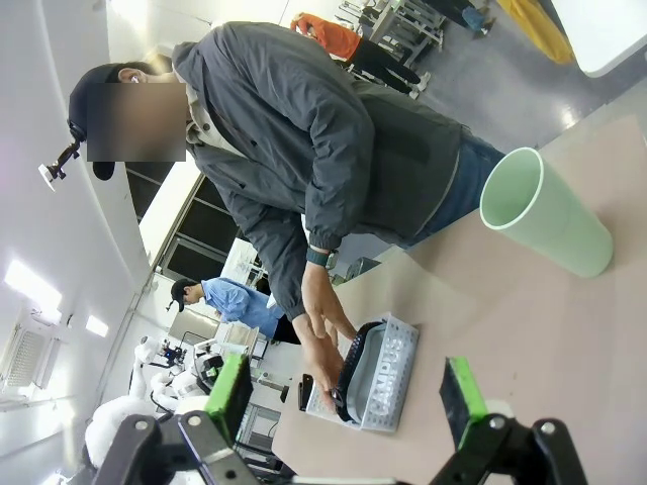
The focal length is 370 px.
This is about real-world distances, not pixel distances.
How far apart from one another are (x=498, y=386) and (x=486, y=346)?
79 millimetres

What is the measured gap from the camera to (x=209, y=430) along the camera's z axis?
0.295ft

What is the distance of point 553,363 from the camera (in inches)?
14.33

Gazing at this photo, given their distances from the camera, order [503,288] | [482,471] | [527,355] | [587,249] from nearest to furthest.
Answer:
[482,471]
[587,249]
[527,355]
[503,288]

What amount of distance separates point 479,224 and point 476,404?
0.62 m

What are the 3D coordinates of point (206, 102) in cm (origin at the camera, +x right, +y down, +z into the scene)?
(-22.9, -31.6, 70.0)

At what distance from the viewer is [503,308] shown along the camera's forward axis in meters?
0.50

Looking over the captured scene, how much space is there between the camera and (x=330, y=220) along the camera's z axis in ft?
2.15

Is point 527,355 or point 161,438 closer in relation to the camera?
point 161,438

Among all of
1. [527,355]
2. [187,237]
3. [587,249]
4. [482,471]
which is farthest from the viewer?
[187,237]

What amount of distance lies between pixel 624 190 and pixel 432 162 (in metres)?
0.43

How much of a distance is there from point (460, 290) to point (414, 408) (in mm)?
242

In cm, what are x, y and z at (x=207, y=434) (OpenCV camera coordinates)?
(-2.9, 4.9, 8.8)

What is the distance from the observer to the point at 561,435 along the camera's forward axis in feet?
0.26

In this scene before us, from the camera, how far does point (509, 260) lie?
52.8 cm

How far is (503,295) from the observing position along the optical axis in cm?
51.4

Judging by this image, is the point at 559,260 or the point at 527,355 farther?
the point at 527,355

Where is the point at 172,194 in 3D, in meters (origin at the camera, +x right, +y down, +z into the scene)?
(-2.162, -0.894, 5.185)

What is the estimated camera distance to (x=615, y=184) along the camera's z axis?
33.7cm

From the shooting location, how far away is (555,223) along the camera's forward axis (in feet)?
0.97

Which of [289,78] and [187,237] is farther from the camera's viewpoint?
[187,237]

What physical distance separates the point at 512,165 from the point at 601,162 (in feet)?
0.54
